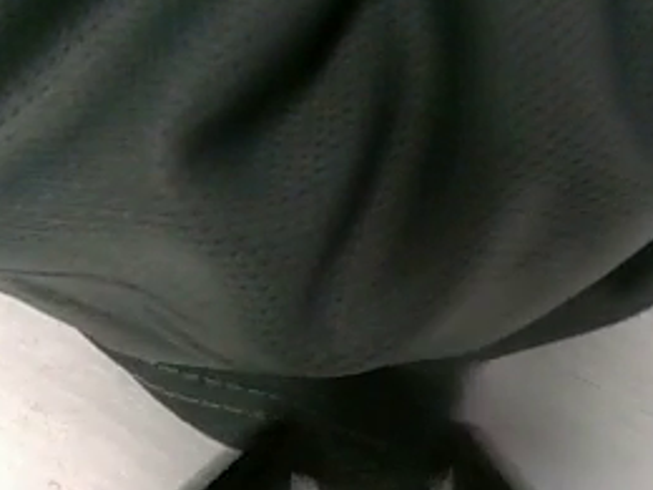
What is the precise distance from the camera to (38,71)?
88 mm

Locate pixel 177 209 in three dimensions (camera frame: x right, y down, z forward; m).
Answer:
(-0.014, -0.003, 0.093)

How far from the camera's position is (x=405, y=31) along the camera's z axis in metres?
0.10

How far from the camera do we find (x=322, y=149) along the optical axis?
0.313 ft

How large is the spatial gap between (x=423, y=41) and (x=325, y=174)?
0.02m

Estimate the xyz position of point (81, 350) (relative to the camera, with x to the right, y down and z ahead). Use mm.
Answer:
(-38, 17, 155)

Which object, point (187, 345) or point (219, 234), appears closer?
point (219, 234)

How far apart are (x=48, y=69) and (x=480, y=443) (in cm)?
7.4

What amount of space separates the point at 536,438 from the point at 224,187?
7.3 cm

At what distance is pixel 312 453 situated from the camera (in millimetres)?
148

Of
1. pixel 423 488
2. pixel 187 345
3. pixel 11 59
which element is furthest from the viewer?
pixel 423 488

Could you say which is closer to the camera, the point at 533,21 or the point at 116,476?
the point at 533,21

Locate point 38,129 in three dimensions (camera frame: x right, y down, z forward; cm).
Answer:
(-2.5, -1.0, 8.9)

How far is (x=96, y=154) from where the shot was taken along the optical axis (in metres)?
0.09

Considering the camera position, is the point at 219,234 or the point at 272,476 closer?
the point at 219,234

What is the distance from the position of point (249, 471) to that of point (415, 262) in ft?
0.12

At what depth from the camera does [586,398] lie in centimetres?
14.0

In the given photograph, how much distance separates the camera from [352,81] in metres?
0.10

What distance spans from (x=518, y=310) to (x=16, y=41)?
0.186 feet

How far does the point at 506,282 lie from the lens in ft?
0.34

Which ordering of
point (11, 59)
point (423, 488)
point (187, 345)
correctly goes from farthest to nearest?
point (423, 488) > point (187, 345) > point (11, 59)

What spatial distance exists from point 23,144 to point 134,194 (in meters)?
0.01

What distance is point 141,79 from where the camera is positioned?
89 mm
